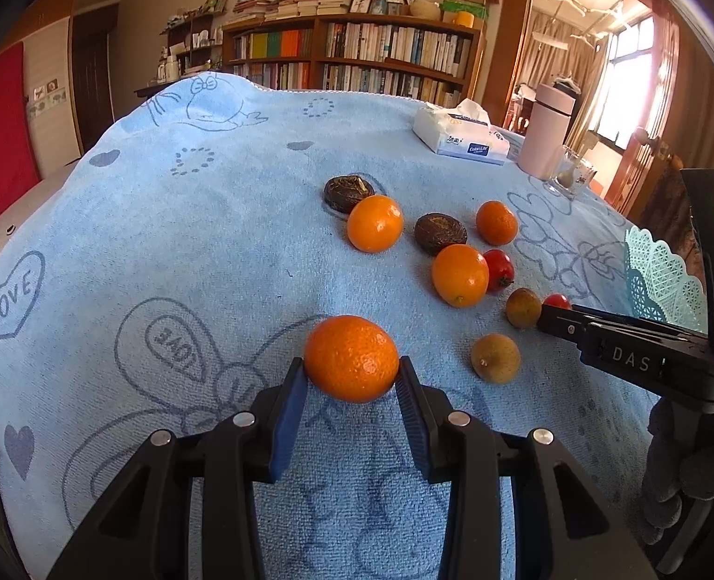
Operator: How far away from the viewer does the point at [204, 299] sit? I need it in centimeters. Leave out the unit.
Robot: 15.1
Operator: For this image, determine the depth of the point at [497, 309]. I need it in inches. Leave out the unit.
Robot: 7.0
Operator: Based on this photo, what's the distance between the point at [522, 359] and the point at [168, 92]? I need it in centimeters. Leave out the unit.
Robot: 47.2
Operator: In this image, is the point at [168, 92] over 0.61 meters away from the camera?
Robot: no
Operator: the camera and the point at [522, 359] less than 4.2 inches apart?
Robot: no
